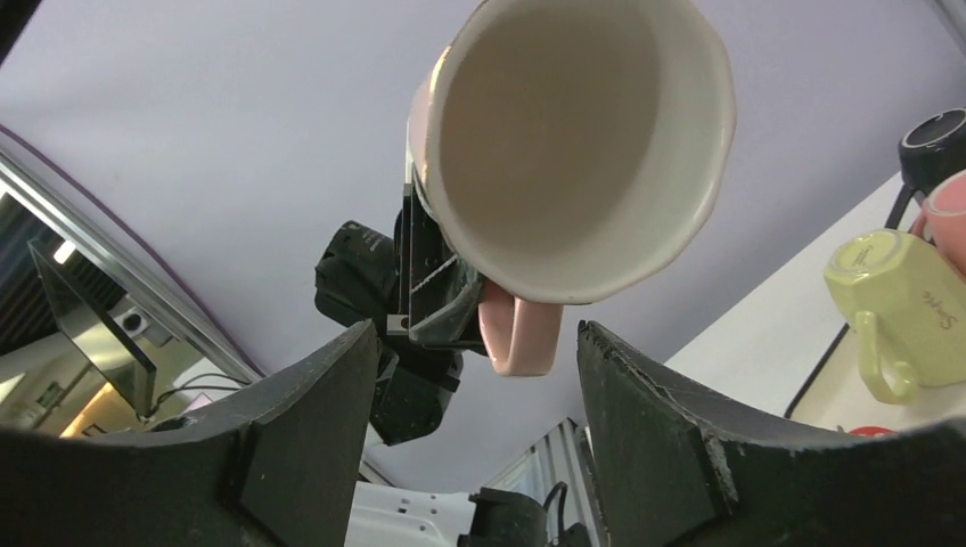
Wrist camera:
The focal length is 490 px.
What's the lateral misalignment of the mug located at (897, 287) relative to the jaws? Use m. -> 0.303 meters right
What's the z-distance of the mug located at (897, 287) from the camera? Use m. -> roughly 0.353 meters
